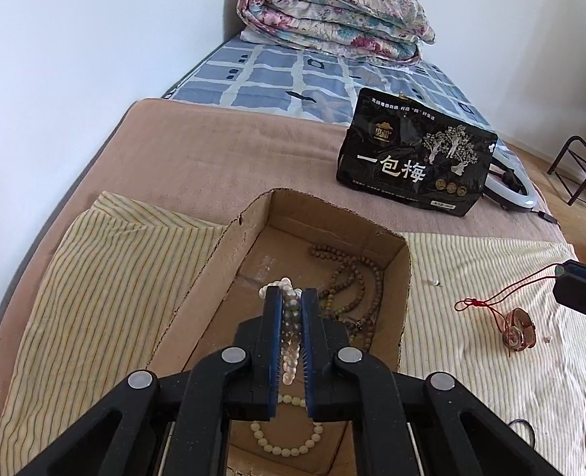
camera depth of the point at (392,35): 88.1 cm
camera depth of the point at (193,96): 59.9 cm
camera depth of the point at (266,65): 79.1 cm
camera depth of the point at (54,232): 30.0 cm
